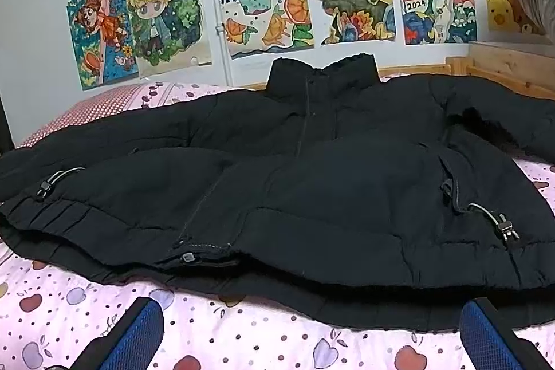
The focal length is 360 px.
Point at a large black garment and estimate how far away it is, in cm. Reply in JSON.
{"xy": [349, 198], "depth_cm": 22.9}
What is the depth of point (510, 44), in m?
0.943
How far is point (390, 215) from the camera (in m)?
0.226
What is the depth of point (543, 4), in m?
0.461
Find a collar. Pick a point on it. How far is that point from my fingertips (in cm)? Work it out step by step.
Where the fingertips would meet: at (311, 296), depth ≈ 12.9 cm
Collar: at (291, 79), depth ≈ 71.7 cm
Ahead = object depth − fingertip depth = 71.7 − 12.9 = 58.8 cm
Right of the fingertips ≈ -3.7 cm
Down from the fingertips ≈ -28.7 cm
Distance = √(ahead² + right² + down²) = √(58.8² + (-3.7)² + (-28.7)²) = 65.5 cm
